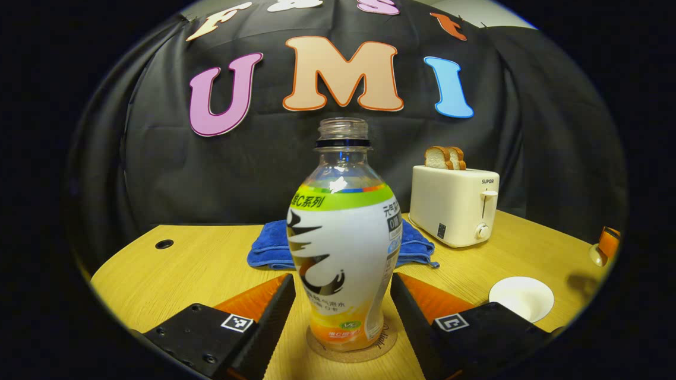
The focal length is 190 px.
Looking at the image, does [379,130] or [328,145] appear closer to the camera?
[328,145]

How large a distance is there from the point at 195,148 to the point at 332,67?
0.499 metres

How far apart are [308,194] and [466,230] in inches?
12.37

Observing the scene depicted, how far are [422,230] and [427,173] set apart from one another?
0.150m

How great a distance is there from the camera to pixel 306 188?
9.5cm

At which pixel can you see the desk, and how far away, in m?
(202, 269), 0.238 m

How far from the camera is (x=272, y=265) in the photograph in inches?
10.24

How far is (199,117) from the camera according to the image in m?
0.444

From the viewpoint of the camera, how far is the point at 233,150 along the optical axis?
0.487 metres

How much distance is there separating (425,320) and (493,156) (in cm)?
75.6

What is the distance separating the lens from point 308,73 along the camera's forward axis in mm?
450

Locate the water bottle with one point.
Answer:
[344,245]

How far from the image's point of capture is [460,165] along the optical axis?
1.116 feet

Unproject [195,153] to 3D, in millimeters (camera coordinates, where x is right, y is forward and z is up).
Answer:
(-452, 466, 134)

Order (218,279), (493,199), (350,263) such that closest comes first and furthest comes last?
(350,263)
(218,279)
(493,199)

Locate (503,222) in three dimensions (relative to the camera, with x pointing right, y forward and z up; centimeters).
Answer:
(49.3, 40.0, -10.6)

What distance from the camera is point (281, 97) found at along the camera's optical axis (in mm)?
469

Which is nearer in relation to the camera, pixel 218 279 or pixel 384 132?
pixel 218 279

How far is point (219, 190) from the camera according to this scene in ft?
1.643
